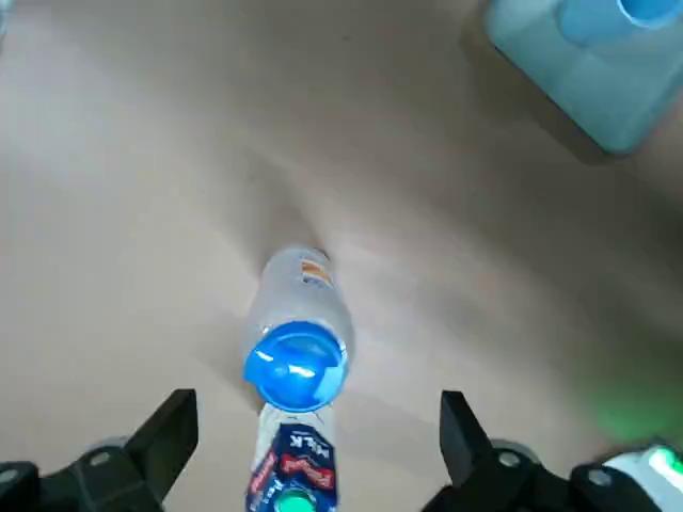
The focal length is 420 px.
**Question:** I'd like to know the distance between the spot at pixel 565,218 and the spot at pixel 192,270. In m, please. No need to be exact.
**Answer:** Approx. 0.48 m.

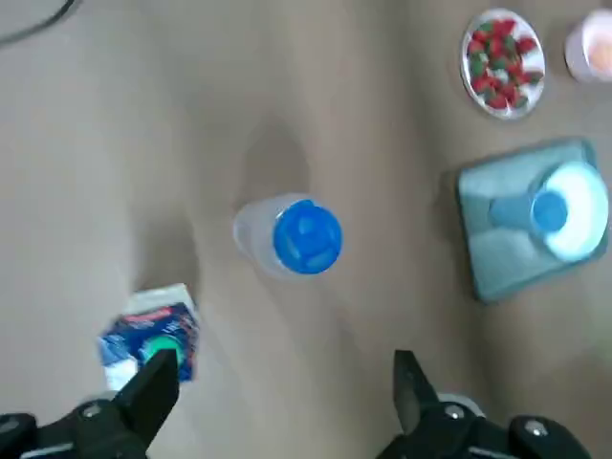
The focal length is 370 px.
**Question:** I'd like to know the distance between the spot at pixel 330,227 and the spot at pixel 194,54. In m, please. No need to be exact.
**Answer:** Approx. 0.36 m.

